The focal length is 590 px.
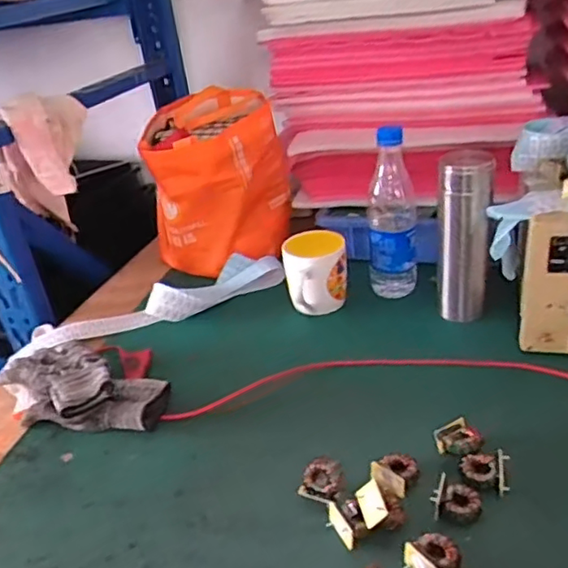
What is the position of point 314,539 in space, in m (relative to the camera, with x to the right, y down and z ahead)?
(0.025, 0.215, 0.499)

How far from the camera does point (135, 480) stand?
0.58 m

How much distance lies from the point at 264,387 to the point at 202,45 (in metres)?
0.76

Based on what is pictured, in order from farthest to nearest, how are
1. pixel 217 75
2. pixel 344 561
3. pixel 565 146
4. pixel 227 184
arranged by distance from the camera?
pixel 217 75 > pixel 227 184 > pixel 565 146 > pixel 344 561

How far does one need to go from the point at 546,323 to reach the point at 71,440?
0.53 metres

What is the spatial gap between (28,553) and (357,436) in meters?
0.33

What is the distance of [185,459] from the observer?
0.60 meters

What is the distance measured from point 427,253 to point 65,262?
1.812 feet

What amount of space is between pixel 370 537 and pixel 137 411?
0.921 feet

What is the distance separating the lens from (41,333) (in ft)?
2.70

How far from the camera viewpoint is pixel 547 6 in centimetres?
101.7

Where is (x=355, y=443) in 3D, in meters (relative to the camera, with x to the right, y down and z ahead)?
(0.075, 0.168, 0.625)

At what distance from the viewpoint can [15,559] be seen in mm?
509

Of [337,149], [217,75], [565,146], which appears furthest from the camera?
[217,75]

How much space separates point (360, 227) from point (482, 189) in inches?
8.86

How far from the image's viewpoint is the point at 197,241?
0.88 meters

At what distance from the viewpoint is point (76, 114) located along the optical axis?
90.0 centimetres

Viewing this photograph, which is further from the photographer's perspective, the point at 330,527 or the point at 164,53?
the point at 164,53

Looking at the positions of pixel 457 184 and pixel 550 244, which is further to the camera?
pixel 457 184

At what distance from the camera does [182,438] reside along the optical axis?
2.057 ft

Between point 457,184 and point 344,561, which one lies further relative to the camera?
point 457,184

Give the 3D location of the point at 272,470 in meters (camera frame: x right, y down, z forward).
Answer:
(-0.011, 0.184, 0.584)

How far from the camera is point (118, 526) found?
1.744ft
